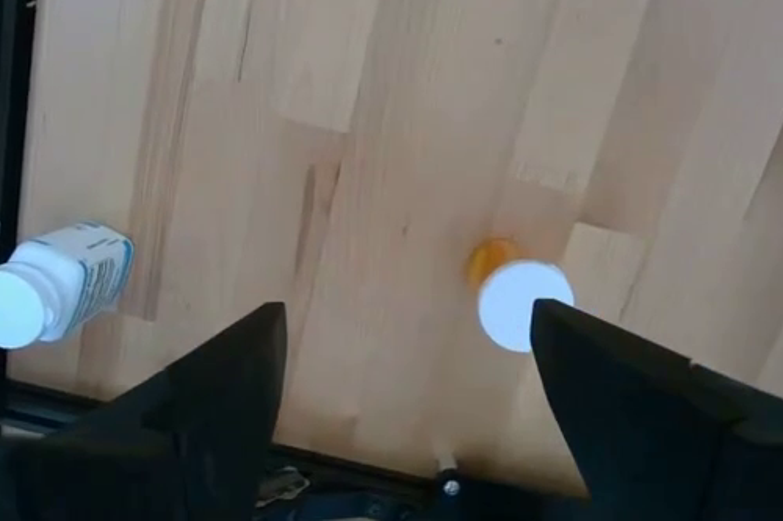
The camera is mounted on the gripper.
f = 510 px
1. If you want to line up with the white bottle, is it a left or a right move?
The white bottle is positioned to the gripper's left.
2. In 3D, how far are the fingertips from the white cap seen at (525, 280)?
The distance separating the white cap seen at (525, 280) from the fingertips is 139 mm.
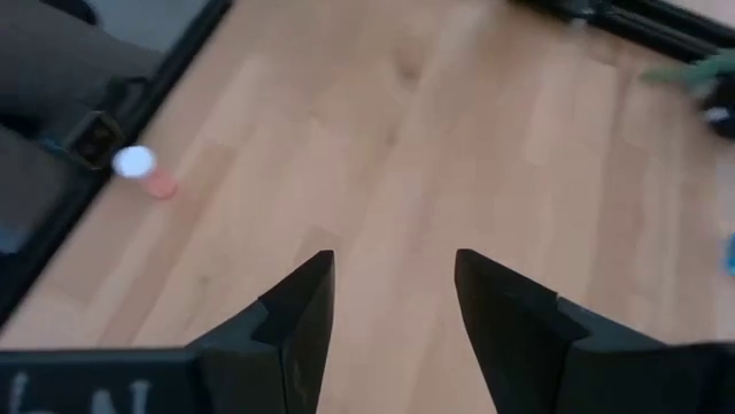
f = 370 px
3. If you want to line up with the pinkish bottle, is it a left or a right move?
The pinkish bottle is positioned to the gripper's left.
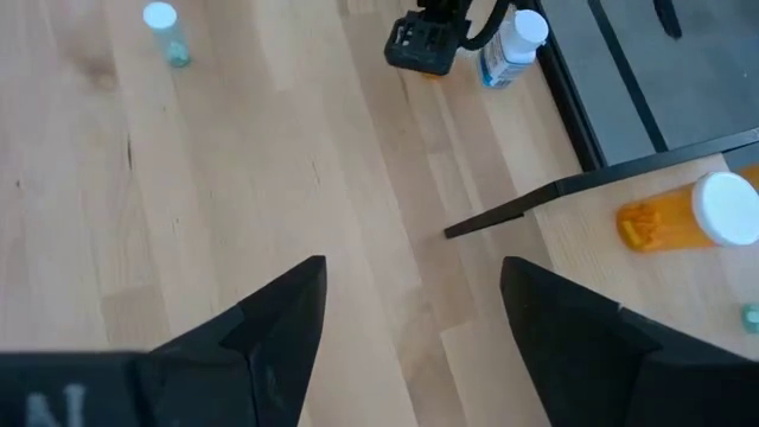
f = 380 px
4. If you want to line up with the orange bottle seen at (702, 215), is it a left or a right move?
The orange bottle seen at (702, 215) is positioned to the gripper's right.
